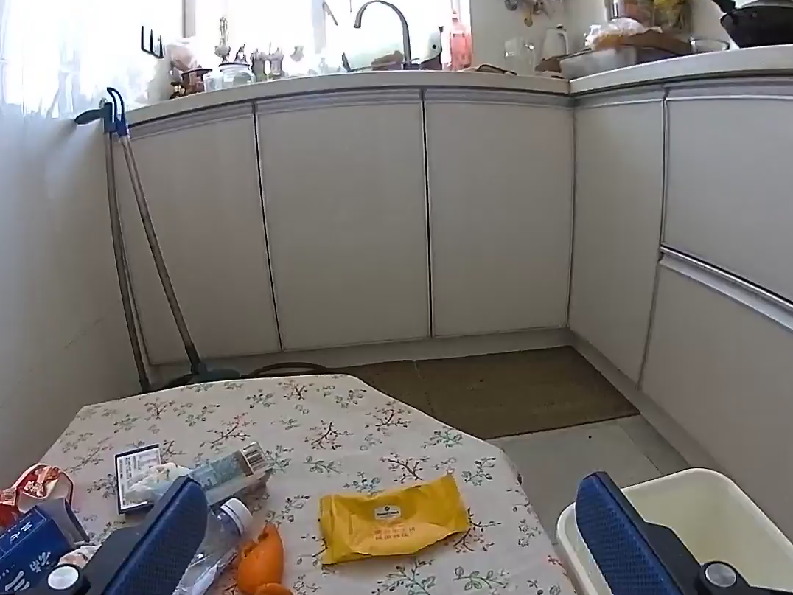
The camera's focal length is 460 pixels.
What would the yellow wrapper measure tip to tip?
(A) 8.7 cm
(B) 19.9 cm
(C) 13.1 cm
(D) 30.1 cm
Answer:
C
